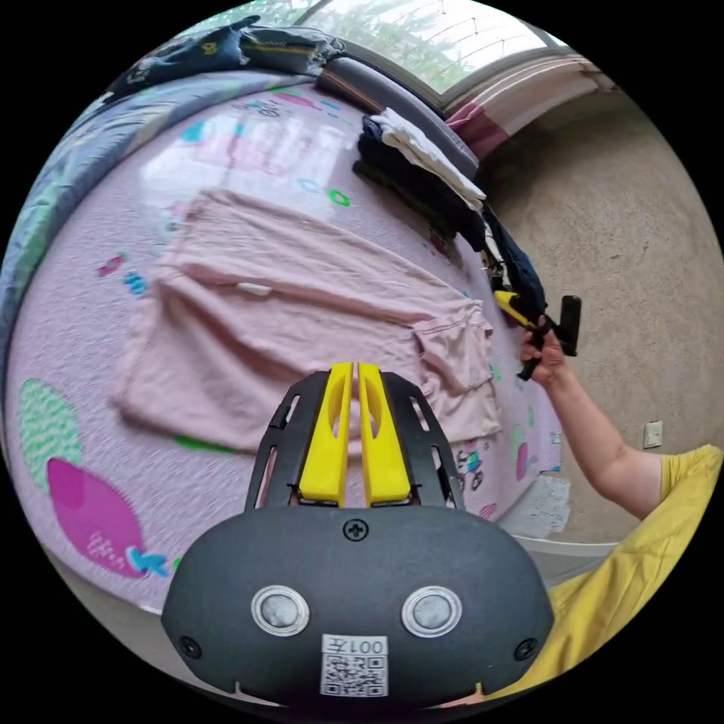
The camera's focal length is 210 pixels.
Operator: camera to the point at [191, 430] longer than camera to the point at [537, 488]? (Y/N)
Robot: N
Operator: How far from the point at [544, 280] is the point at [224, 338] in meters? Just the number.
Robot: 1.214
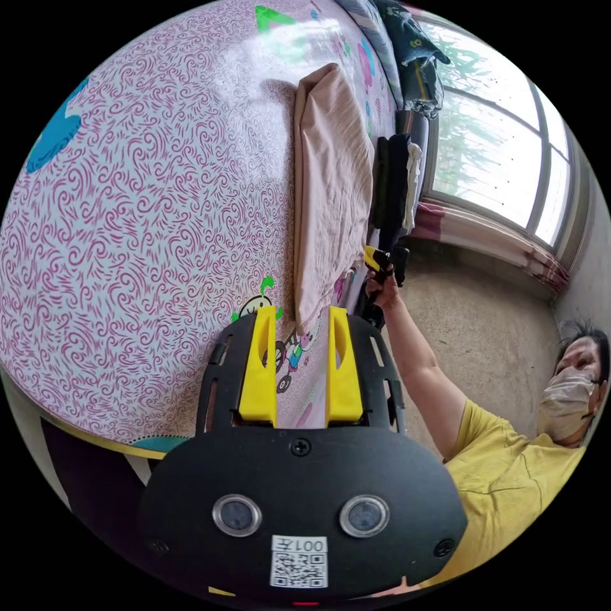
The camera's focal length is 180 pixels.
Operator: camera to the point at [179, 314] longer than camera to the point at [443, 349]? (Y/N)
Robot: N
Operator: How far from the point at [197, 244] is the point at [193, 273] in meters? Just the number.
Robot: 0.014
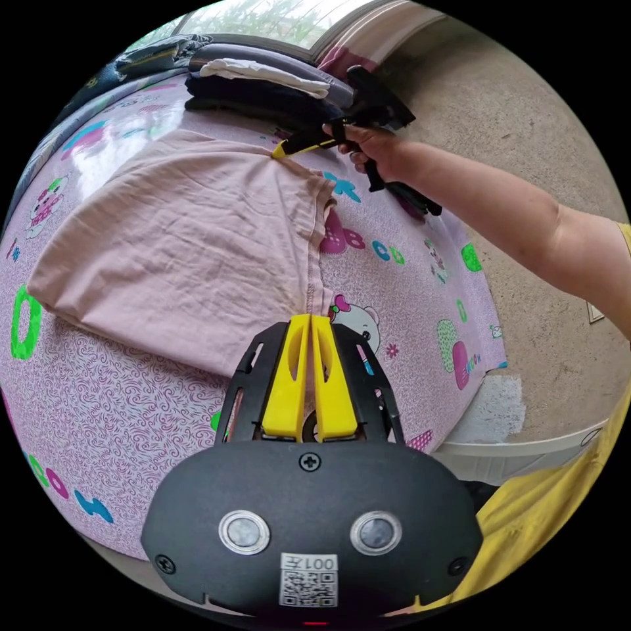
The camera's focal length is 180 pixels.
Operator: camera to the point at [160, 334] longer than camera to the point at [210, 282]? (Y/N)
Robot: N
Operator: How far from the point at [210, 282] is the point at [412, 440] in meters? Just the number.
Robot: 0.319
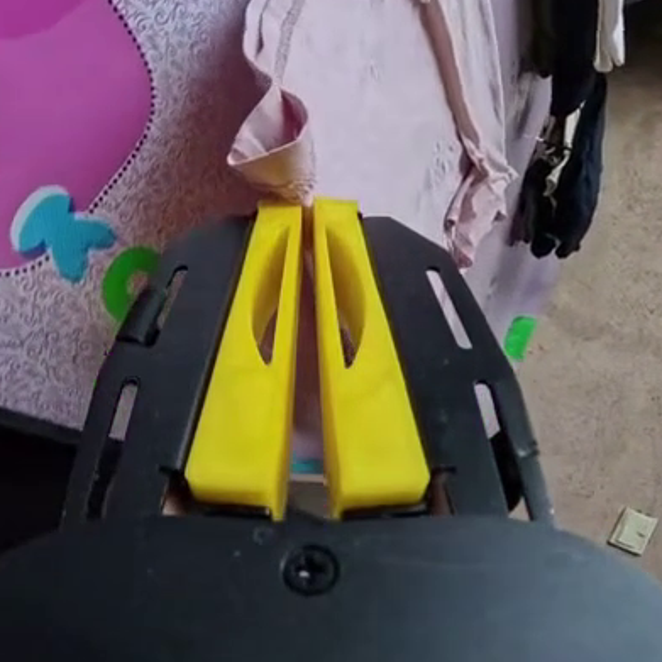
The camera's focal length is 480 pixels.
Operator: camera to the point at [41, 268] longer than camera to the point at [314, 0]? (Y/N)
Robot: N
Operator: How far from the point at [547, 251] is the point at [198, 300] in meters? Just the number.
Robot: 1.192
